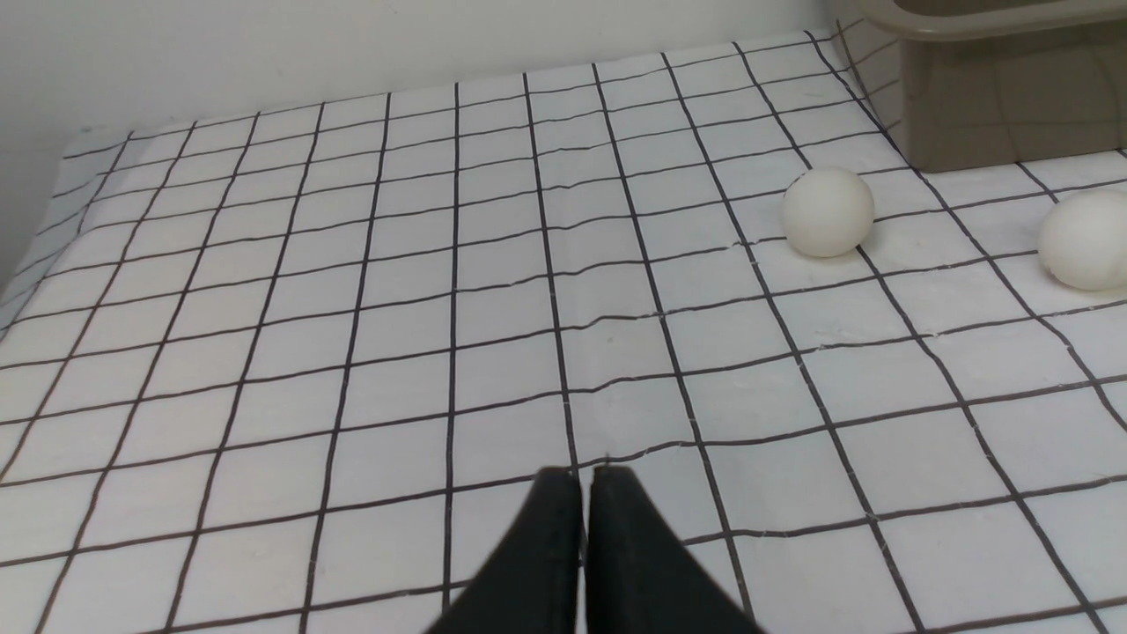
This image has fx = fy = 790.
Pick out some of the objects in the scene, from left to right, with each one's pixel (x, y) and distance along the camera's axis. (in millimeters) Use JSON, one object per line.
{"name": "white ball", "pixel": [828, 211], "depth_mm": 344}
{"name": "brown plastic bin", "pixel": [954, 84], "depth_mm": 354}
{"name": "white ball", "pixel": [1082, 243], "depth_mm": 312}

